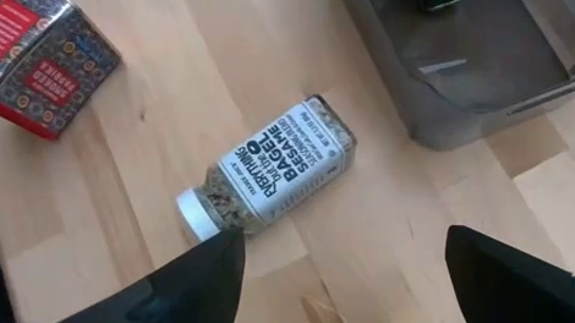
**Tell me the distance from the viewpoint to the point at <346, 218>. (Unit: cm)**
26

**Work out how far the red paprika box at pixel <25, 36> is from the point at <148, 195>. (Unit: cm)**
12

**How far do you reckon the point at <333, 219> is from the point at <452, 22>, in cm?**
17

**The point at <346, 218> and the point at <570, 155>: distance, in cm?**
16

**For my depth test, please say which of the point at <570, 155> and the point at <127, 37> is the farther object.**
point at <127, 37>

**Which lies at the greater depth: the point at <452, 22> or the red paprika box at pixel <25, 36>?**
point at <452, 22>

